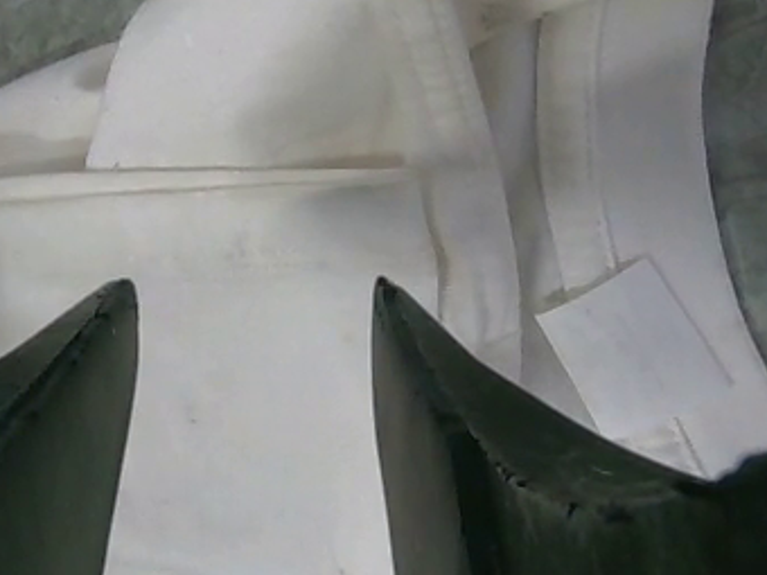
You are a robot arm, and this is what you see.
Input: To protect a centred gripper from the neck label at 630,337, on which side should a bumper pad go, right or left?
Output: right
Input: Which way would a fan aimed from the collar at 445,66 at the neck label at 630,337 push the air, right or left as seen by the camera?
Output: right
